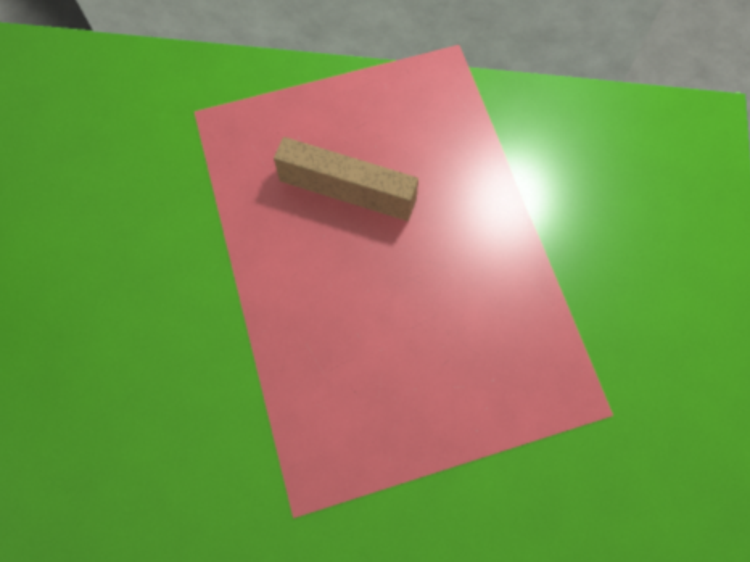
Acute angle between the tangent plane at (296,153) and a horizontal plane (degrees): 1
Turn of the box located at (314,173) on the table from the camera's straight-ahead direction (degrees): 69
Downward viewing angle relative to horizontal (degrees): 70
